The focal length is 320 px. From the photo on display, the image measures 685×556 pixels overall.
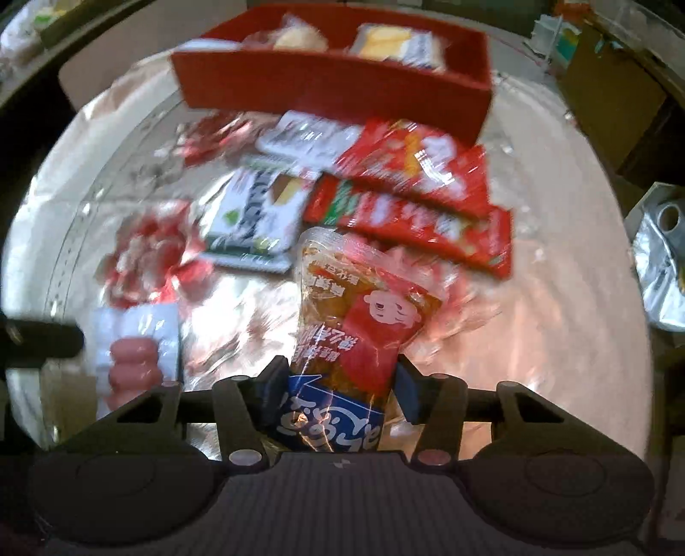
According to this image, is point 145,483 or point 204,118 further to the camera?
point 204,118

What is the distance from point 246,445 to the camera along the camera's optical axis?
0.197ft

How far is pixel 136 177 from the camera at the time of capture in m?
0.221

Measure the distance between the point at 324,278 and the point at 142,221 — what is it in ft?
0.528

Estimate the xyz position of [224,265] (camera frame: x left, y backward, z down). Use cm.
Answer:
(7.3, -18.7, -1.5)

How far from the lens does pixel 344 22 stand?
28.0cm

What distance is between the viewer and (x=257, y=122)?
24.3cm

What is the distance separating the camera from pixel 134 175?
223 mm

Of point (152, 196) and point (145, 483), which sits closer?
point (145, 483)

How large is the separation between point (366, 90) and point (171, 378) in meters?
0.230

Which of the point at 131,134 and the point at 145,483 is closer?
the point at 145,483

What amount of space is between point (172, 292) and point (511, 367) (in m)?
0.211

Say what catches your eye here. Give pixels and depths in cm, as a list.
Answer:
- orange sauce-snack pouch (359, 324): 13.1 cm
- red cardboard tray (325, 86): 20.5 cm

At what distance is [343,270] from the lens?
144 mm

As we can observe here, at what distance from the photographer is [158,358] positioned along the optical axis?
0.532ft

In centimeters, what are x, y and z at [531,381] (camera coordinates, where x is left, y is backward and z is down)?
(-11.3, -16.1, 5.5)

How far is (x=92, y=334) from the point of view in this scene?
6.65 inches

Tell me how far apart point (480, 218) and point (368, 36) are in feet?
0.684
